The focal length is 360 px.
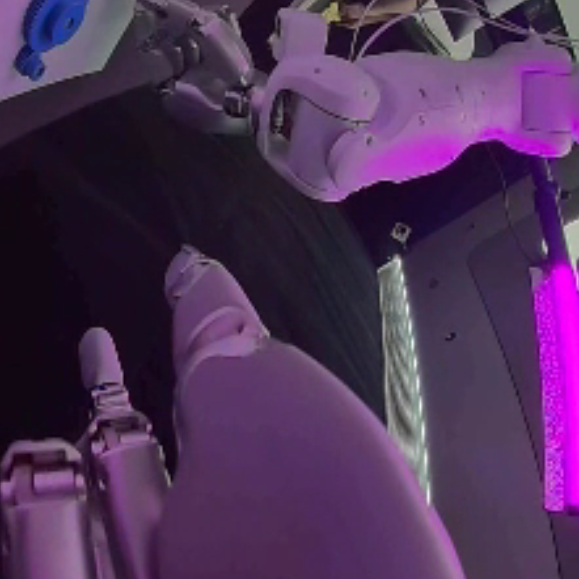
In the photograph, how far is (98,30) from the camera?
0.304 m

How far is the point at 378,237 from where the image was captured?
3.151 metres

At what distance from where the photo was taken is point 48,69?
0.273m

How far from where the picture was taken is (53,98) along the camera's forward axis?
33.0 cm

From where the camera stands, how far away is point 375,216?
10.264 ft

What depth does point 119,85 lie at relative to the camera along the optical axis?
47.5 centimetres

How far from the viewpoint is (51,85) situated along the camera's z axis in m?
0.307
